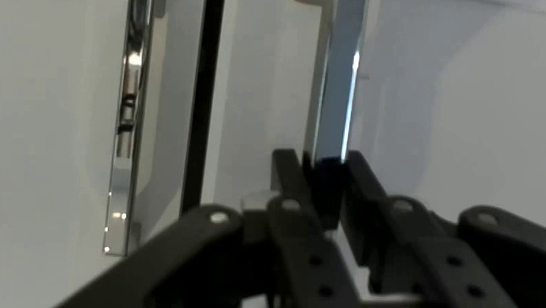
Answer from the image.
In the real scene, point (265, 73) and point (121, 96) are separated by 8 cm, point to point.
In the real scene, point (78, 174) and point (238, 8) are separated by 15 cm, point to point.
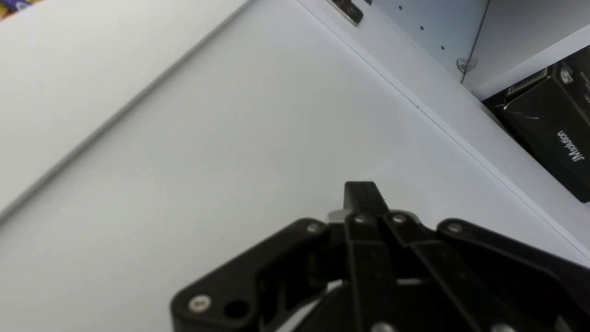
In the real scene, point (564, 186) and point (554, 38) are separated by 14 cm, point to point.
In the real scene, point (576, 130) and point (493, 233) are separated by 26 cm, point to point.
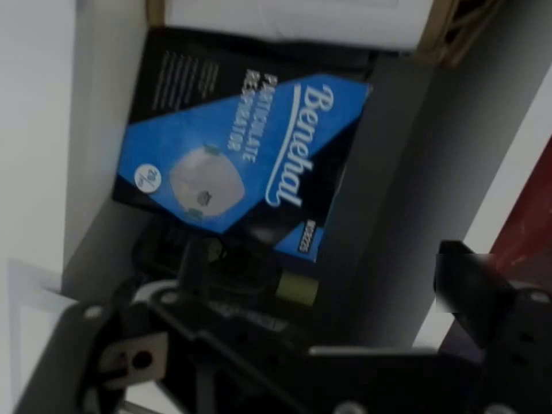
In the real scene, point (275, 292) and point (14, 80) are separated by 27 cm, point to point.
In the real scene, point (107, 202) and point (56, 241) are separated by 6 cm, point to point.
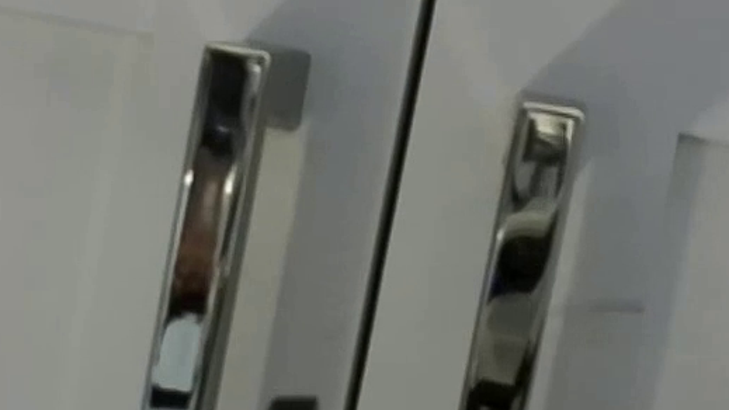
In the real scene, point (186, 184) and point (700, 347) are separated by 11 cm, point to point.
In the real scene, point (87, 275) and point (423, 301) are separated by 8 cm, point to point.
